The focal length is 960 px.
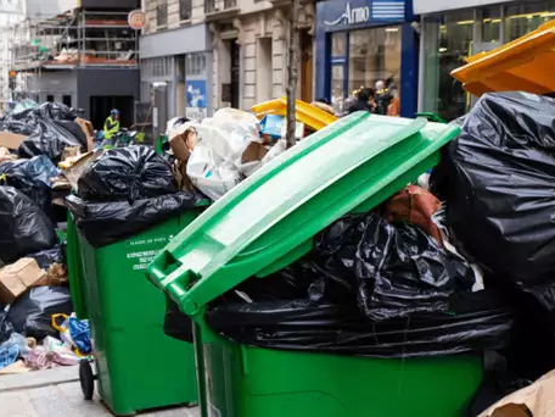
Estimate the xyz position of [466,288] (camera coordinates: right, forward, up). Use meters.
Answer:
(0.58, 2.92, -0.24)

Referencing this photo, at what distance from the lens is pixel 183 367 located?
5.01 meters

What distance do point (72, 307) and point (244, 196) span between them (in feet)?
12.3

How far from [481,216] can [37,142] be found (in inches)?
297

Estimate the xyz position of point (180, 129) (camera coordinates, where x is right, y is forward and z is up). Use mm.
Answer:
(-533, 5254, 432)

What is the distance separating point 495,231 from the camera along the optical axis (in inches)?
111

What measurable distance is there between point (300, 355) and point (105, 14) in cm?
3185

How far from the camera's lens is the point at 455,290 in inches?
114

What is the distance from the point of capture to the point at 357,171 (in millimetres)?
3036

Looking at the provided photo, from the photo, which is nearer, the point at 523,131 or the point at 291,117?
the point at 523,131

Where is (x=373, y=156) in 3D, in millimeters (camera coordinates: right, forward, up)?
(302, 3031, 164)

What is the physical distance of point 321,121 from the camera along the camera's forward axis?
5.15 metres

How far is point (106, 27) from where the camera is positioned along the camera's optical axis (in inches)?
1307

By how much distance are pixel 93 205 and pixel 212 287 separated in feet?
6.74

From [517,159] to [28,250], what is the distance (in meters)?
5.17

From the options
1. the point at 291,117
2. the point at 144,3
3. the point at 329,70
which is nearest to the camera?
the point at 291,117

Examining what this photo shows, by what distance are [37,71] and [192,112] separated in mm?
11876

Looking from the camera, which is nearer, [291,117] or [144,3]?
[291,117]

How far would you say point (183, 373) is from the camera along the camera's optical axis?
5008 millimetres

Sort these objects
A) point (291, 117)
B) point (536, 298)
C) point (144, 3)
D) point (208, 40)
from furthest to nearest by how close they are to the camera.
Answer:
point (144, 3), point (208, 40), point (291, 117), point (536, 298)

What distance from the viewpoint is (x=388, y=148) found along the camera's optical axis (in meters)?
3.04

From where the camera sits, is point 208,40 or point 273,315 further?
point 208,40

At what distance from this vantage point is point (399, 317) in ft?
9.37
